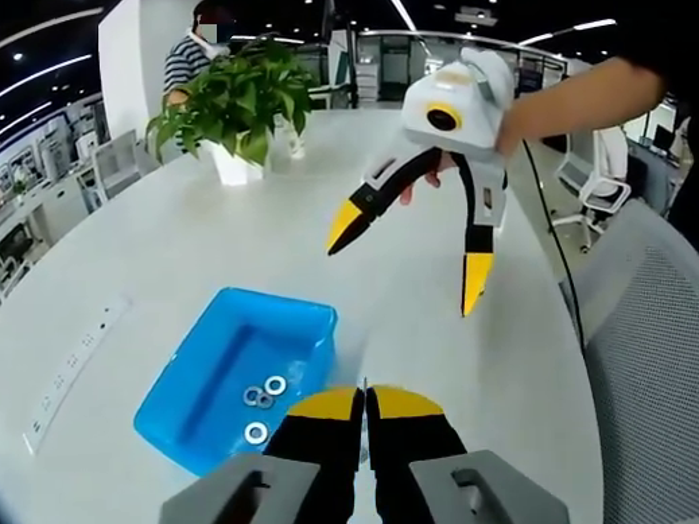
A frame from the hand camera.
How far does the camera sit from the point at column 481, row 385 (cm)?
21.7cm.

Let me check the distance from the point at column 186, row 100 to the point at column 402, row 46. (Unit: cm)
596.1cm.

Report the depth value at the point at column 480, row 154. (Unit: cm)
19.8cm.

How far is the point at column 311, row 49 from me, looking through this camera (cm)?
429.0cm.

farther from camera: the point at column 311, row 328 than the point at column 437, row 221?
No.

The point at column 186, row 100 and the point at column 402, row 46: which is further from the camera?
The point at column 402, row 46.

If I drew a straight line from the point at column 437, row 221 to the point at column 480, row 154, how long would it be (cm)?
24.6cm.

